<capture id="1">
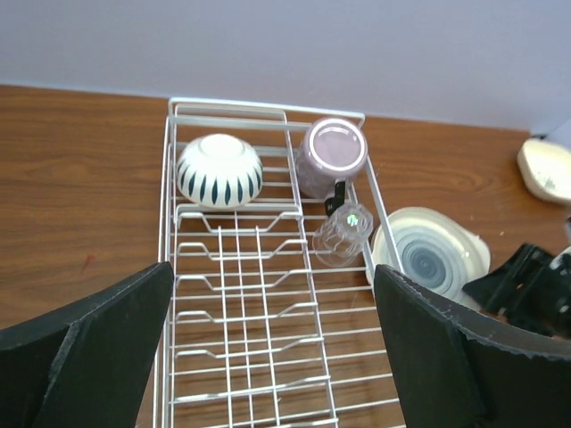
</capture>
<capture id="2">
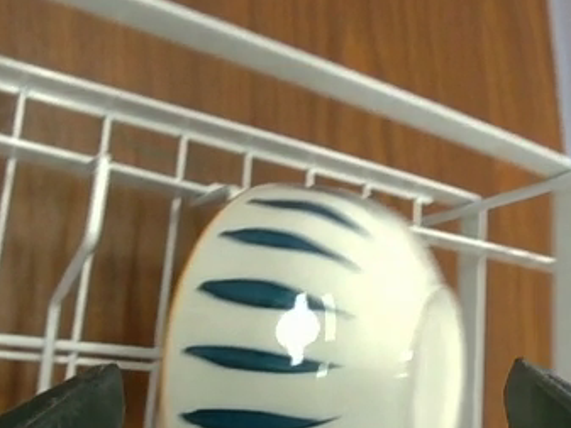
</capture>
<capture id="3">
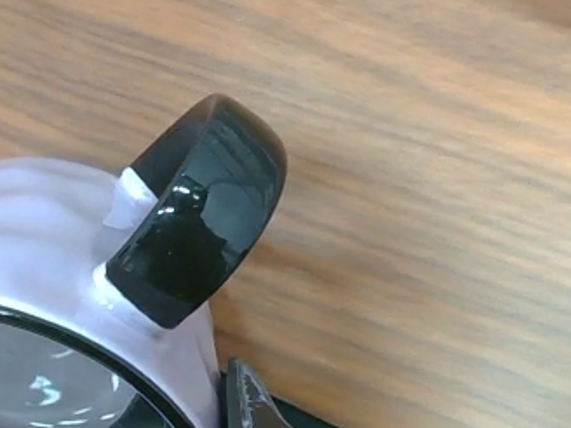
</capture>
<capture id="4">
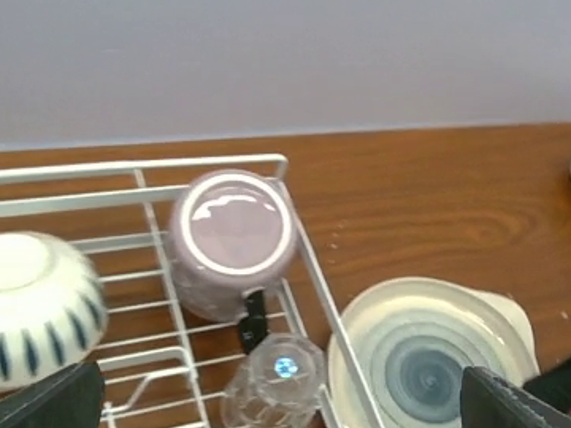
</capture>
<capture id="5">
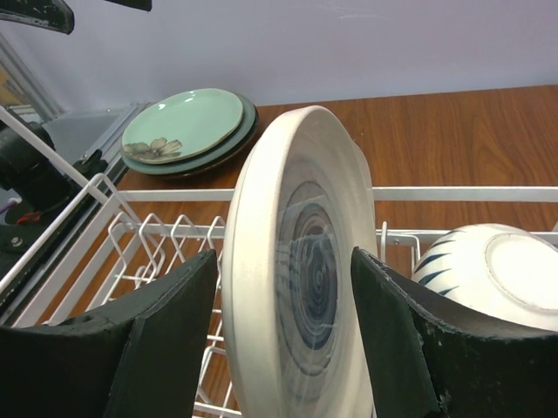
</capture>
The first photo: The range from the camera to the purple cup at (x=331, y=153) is 42.8 cm.
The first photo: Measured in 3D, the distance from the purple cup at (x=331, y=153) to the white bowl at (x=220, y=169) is 13.6 cm.
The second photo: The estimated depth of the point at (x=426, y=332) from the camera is 16.9 cm.
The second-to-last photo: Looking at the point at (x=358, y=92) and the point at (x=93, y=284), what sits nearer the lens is the point at (x=93, y=284).
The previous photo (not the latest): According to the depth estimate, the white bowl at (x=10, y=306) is 35.9 cm from the camera.
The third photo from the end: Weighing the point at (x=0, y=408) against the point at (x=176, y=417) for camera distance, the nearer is the point at (x=176, y=417).
